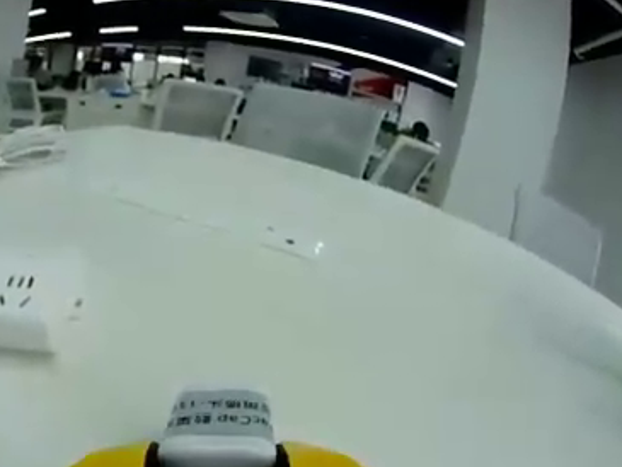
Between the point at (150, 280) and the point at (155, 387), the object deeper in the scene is the point at (150, 280).
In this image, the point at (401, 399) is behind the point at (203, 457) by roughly 125 mm.
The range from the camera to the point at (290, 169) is 796 mm.
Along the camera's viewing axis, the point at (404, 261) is 440 mm out.
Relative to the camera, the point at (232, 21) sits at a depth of 4309 mm.
